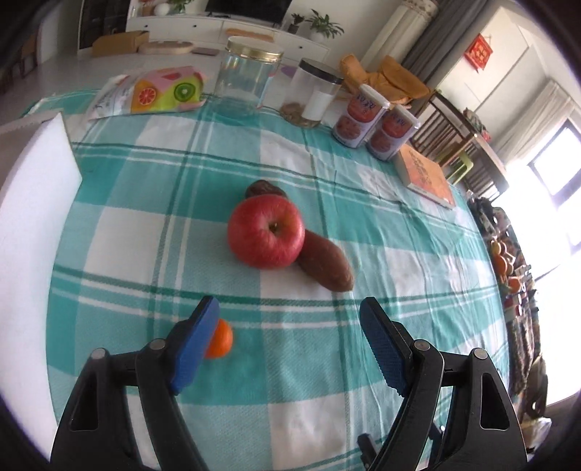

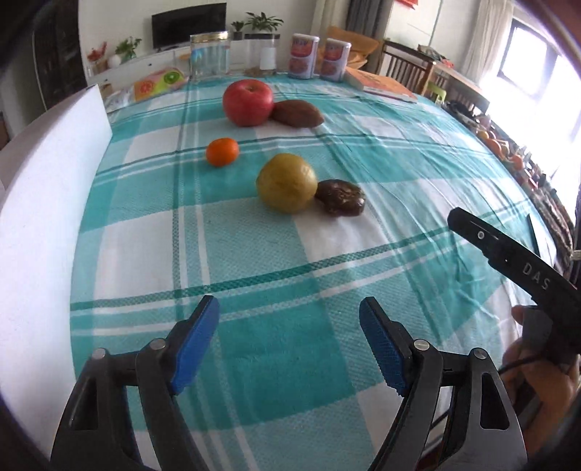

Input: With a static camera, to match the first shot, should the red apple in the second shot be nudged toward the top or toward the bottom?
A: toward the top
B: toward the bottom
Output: B
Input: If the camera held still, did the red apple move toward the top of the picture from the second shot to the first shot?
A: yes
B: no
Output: B
